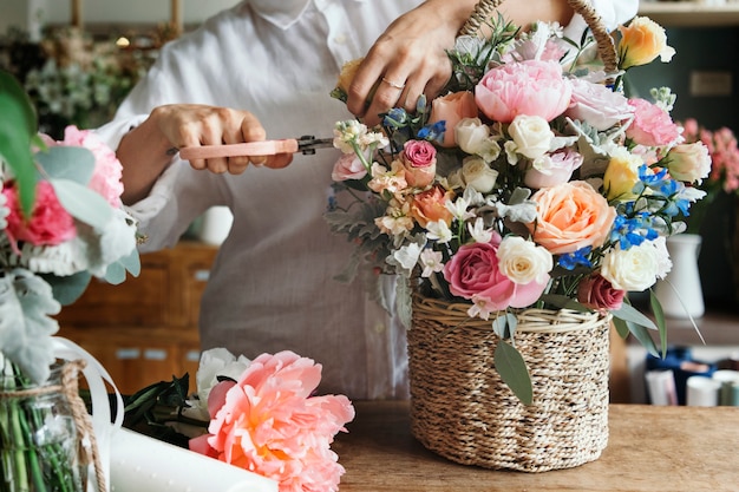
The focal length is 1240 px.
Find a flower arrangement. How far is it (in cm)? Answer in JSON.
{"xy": [521, 183], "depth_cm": 118.4}
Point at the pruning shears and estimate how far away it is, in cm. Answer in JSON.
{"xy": [257, 148], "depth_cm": 127.8}
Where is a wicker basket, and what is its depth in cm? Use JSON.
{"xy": [489, 404], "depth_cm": 122.4}
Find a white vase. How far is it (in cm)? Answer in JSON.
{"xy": [682, 279], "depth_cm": 262.5}
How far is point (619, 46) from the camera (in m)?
1.238
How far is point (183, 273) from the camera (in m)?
3.170
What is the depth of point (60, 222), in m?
0.962
